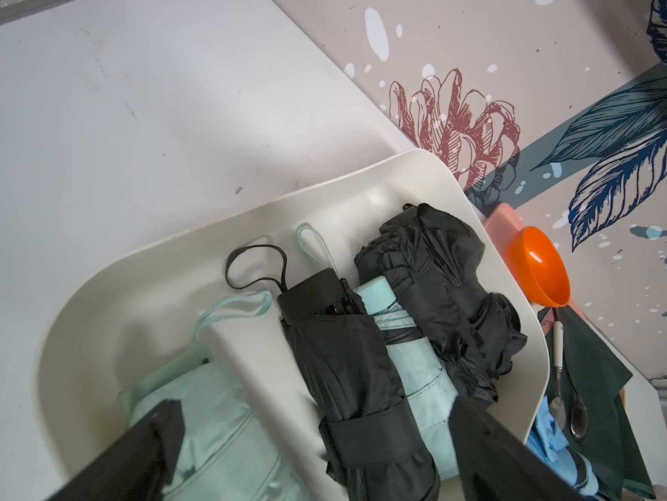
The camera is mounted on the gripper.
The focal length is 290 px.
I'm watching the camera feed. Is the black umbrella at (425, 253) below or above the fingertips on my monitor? Above.
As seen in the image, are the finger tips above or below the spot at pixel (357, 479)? Above.
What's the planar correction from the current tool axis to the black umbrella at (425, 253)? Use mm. Right by 101 millimeters, then down by 36 millimeters.
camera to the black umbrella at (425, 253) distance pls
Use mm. 267 millimeters.
